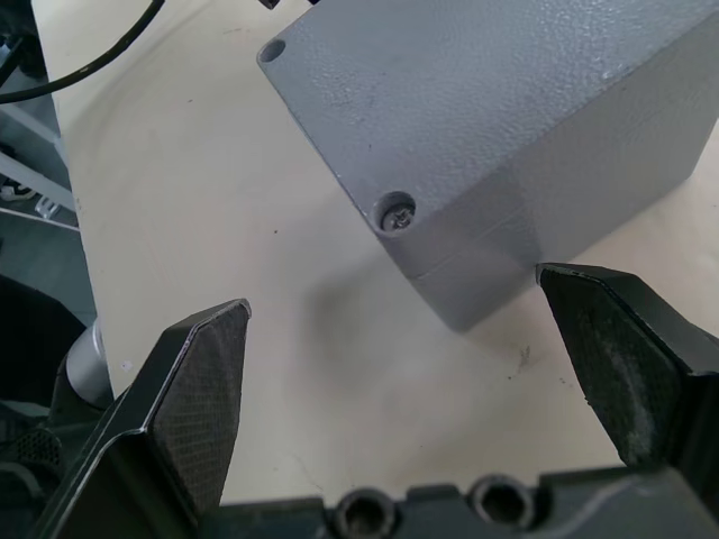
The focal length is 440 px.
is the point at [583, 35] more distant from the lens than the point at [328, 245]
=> no
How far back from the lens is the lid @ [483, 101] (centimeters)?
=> 7.5 centimetres
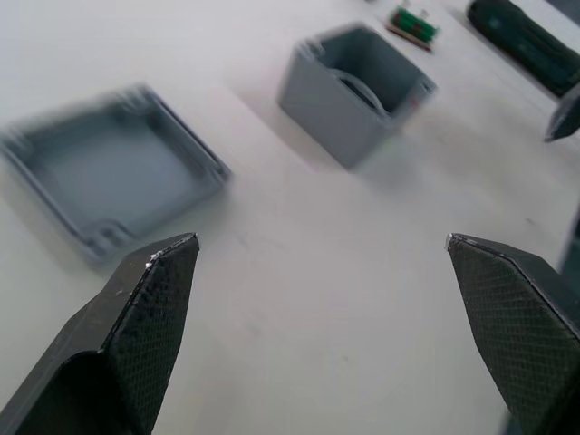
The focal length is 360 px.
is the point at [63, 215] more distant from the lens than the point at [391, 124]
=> no
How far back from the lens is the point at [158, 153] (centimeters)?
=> 19.5 centimetres
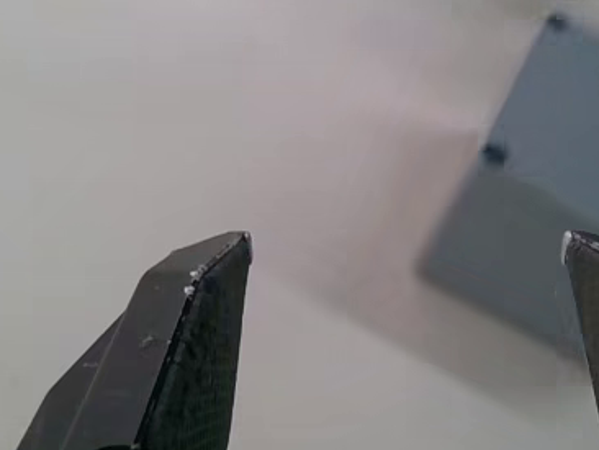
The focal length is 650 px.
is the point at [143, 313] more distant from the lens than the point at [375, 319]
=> no
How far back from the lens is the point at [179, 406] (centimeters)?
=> 6.6 centimetres
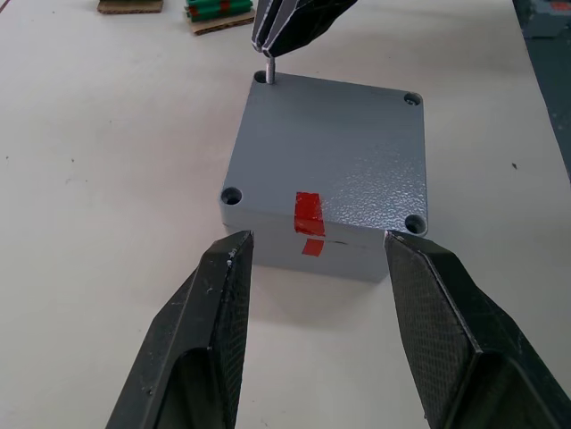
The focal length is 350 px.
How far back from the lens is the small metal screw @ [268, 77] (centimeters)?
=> 15.0 centimetres
